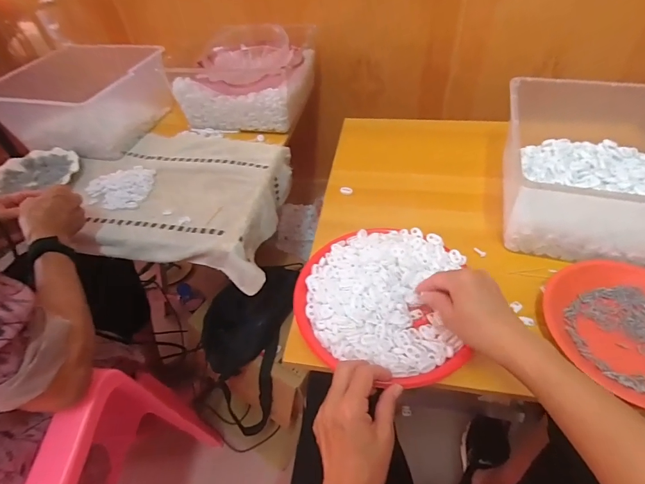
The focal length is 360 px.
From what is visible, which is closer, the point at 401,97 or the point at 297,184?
the point at 401,97

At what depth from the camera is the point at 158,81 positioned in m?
0.769

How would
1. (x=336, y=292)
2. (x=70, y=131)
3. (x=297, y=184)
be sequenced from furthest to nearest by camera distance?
(x=297, y=184) → (x=70, y=131) → (x=336, y=292)

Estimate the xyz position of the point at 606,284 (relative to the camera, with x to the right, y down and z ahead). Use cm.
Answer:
(38.1, 5.7, 48.8)

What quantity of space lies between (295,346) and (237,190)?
0.331 metres

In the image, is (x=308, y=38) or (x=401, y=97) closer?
(x=308, y=38)

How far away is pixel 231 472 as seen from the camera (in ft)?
2.632

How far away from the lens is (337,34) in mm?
885

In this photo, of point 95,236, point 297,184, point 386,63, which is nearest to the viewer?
point 95,236

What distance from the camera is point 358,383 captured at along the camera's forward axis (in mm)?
368

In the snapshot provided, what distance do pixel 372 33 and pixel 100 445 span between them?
95.8 centimetres

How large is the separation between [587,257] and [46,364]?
665 mm

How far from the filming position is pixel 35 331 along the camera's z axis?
0.367 metres

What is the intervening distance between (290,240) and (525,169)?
0.745m

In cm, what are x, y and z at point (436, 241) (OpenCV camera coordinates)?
(16.4, 0.0, 52.2)

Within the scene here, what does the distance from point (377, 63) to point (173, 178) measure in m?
0.583

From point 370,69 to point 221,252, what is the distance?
64.4 centimetres

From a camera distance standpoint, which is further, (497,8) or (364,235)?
(497,8)

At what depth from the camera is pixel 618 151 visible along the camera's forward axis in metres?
0.608

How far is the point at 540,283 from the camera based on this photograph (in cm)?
51.5

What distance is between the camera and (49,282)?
45.7 cm

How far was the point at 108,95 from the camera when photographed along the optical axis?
710 mm

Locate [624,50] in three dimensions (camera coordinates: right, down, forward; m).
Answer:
(0.654, -0.415, 0.788)
